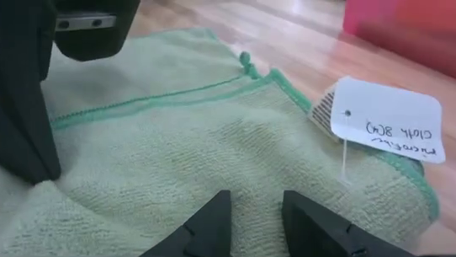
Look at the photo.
- Is the towel at pixel (158, 148) offset to the right relative to the end effector?
(a) No (b) Yes
- a
- Which way do you shift the gripper sideways to narrow the gap between it and the small white tag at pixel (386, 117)?
(a) left (b) right
- b
